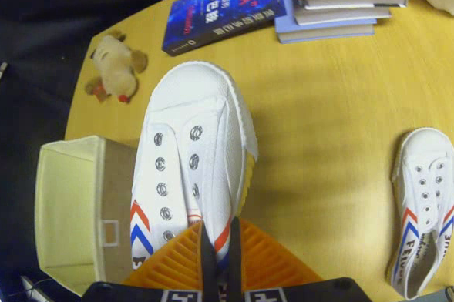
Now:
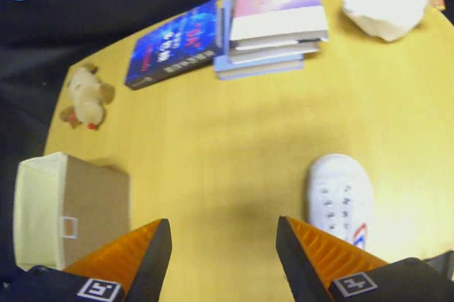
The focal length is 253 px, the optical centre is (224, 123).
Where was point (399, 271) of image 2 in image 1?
on the gripper
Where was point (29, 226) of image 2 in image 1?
[56, 218]
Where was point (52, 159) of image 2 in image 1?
[84, 144]
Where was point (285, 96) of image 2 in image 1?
[359, 63]
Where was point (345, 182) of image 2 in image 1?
[438, 159]
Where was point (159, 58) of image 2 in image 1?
[206, 18]
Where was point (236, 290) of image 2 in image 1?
hidden
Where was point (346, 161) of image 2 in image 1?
[438, 136]
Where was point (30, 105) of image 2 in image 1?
[48, 81]
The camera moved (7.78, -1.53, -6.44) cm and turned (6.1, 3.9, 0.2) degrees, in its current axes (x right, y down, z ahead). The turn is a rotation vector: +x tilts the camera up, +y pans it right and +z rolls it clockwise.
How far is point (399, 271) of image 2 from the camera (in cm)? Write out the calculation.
Same point in image 1: it moves with the camera, so can't triangulate
Depth by eye ~ 6.0 cm
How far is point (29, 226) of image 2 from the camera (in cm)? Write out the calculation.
Same point in image 1: (56, 218)
Lens distortion: too large to triangulate
Depth by eye ~ 37.6 cm
